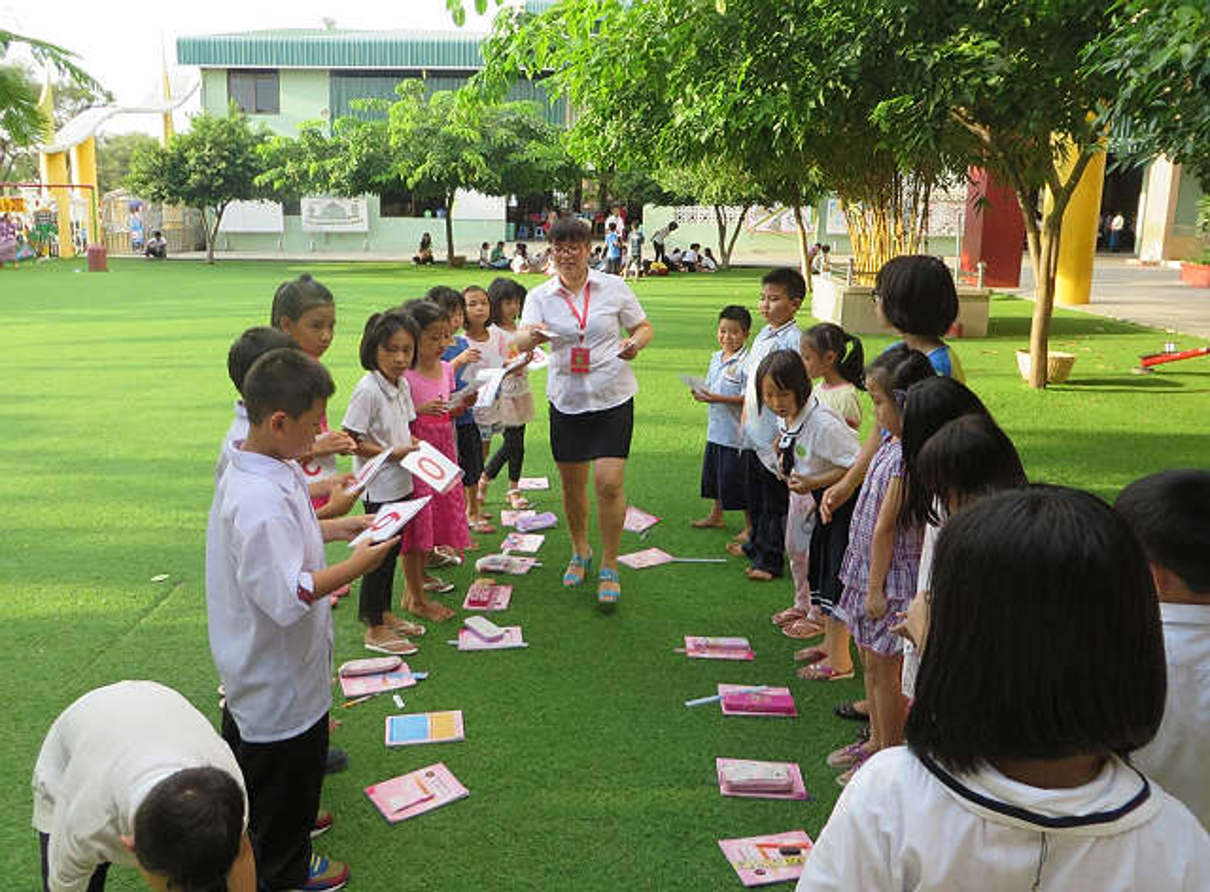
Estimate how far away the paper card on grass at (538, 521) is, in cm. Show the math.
Endpoints: (513, 521), (558, 521)
Actual size ≈ 28.1 cm
Size in the image = 558 − 513 = 45 px
Focal length ≈ 1010 px
Depth = focal length × actual size ÷ size in the image = 1010 × 28.1 ÷ 45 = 630.7 cm
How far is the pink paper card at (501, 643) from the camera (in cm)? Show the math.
Endpoints: (456, 641), (523, 638)
Actual size ≈ 30.2 cm
Size in the image = √((523 − 456)² + (641 − 638)²) = 67 px
Depth = focal length × actual size ÷ size in the image = 1010 × 30.2 ÷ 67 = 455.3 cm
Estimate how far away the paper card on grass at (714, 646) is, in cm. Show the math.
Endpoints: (683, 648), (753, 649)
Actual size ≈ 30.9 cm
Size in the image = √((753 − 683)² + (649 − 648)²) = 70 px
Depth = focal length × actual size ÷ size in the image = 1010 × 30.9 ÷ 70 = 445.8 cm
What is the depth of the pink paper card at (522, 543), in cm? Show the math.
Endpoints: (502, 542), (542, 544)
Actual size ≈ 23.7 cm
Size in the image = √((542 − 502)² + (544 − 542)²) = 40 px
Depth = focal length × actual size ÷ size in the image = 1010 × 23.7 ÷ 40 = 598.4 cm
